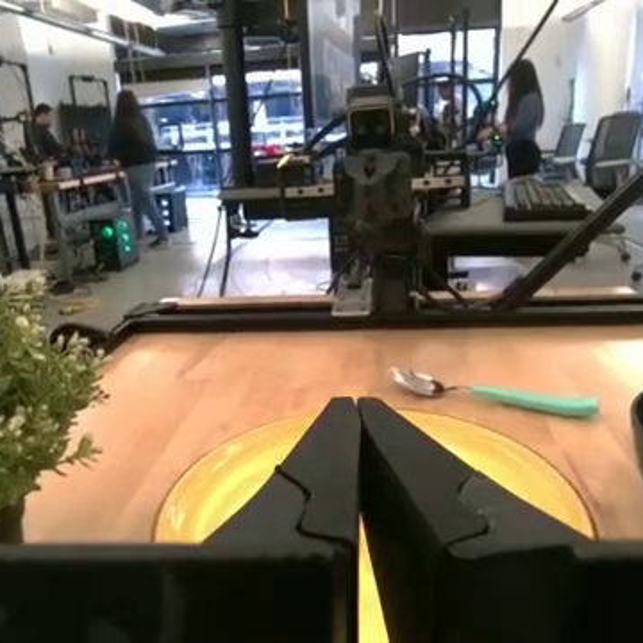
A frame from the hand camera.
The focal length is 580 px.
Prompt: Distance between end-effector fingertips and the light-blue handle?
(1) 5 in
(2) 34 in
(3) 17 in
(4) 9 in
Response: 3

